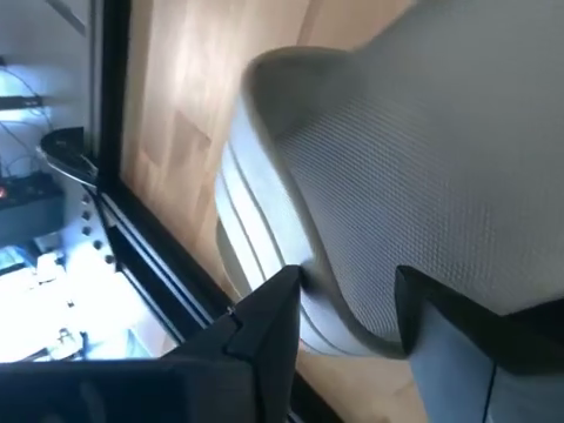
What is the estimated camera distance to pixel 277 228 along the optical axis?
0.386ft

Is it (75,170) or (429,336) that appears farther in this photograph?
(75,170)

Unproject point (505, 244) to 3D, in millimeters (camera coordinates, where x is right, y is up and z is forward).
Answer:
(69, -10, 112)

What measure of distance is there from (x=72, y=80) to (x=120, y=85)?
102.77 inches

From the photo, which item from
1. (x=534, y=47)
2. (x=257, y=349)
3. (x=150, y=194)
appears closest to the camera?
(x=257, y=349)

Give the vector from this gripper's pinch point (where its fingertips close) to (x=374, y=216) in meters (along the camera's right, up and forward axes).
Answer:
(0.011, 0.018, 0.014)

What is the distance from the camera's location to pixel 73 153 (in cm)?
32.8

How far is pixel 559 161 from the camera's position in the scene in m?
0.10

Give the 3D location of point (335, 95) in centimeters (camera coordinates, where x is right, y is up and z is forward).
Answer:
(1.9, 4.0, 13.1)

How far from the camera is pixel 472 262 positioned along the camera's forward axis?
0.11m

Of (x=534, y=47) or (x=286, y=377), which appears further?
(x=534, y=47)

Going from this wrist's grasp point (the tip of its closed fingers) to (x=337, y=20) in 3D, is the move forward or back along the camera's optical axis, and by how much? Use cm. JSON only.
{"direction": "forward", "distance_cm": 6.3}

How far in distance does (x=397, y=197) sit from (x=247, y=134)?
0.170 ft

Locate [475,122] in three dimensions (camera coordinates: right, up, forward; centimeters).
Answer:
(6.0, 2.8, 11.4)

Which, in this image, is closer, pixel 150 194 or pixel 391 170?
pixel 391 170

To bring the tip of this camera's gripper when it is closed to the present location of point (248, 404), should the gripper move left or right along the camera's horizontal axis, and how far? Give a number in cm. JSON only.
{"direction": "left", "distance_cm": 2.4}

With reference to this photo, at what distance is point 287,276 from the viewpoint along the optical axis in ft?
0.31

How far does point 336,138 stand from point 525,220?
65 mm

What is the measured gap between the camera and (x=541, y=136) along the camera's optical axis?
10.6cm

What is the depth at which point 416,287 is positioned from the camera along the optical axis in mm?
87

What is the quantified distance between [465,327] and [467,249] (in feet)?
0.18

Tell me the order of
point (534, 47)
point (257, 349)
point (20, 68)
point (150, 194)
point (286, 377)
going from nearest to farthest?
point (257, 349)
point (286, 377)
point (534, 47)
point (150, 194)
point (20, 68)

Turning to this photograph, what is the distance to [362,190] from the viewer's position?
0.12 m

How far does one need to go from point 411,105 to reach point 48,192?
3.76 meters

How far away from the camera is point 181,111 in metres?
0.26

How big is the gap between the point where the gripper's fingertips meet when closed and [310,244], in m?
0.02

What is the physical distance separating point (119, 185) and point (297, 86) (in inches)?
9.80
